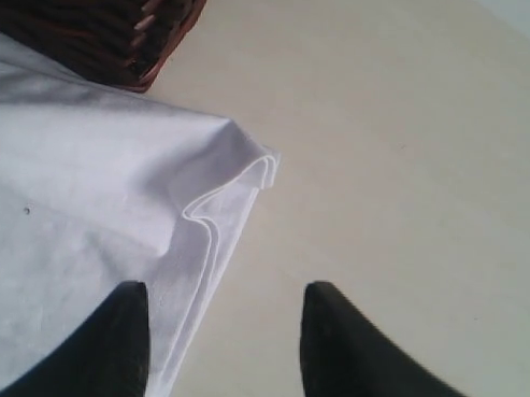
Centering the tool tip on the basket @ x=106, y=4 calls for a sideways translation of 47 mm left.
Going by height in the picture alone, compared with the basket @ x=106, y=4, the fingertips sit lower.
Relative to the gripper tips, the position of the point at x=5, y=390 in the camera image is lower.
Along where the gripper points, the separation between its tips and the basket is 138 mm.
